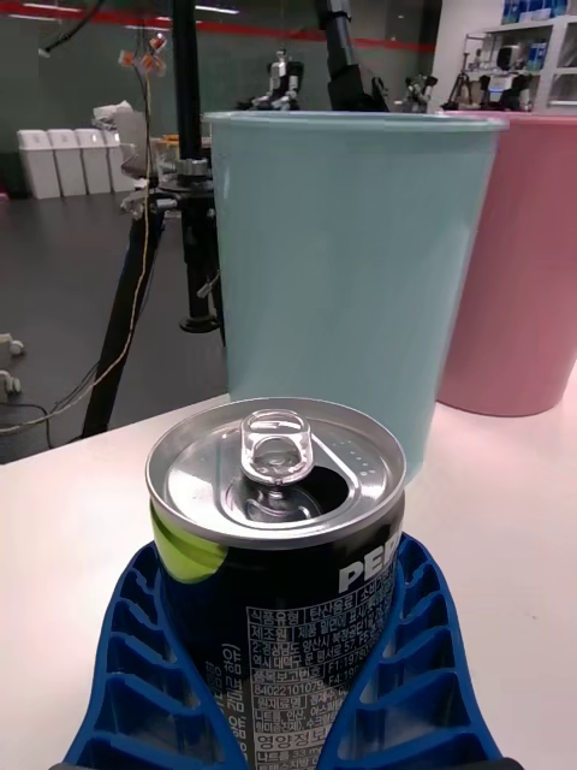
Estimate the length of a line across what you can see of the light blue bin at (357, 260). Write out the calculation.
Physical size ~ 13.9 cm
Edges: (219, 241), (458, 299)
Size in the image = sqrt((458 - 219)**2 + (299 - 241)**2) = 246 px
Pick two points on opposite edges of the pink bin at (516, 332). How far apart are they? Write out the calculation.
Physical size ~ 22.2 cm
Edges: (502, 415), (542, 116)
Size in the image = sqrt((542 - 502)**2 + (415 - 116)**2) = 302 px
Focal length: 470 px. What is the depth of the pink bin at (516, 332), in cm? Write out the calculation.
Distance = focal length * physical size / size in the image = 470 * 22.2 / 302 = 34.5 cm
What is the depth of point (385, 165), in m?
0.201
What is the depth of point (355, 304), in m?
0.235
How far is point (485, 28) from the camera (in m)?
6.488
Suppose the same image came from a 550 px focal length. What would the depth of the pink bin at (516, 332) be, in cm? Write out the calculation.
Distance = focal length * physical size / size in the image = 550 * 22.2 / 302 = 40.4 cm
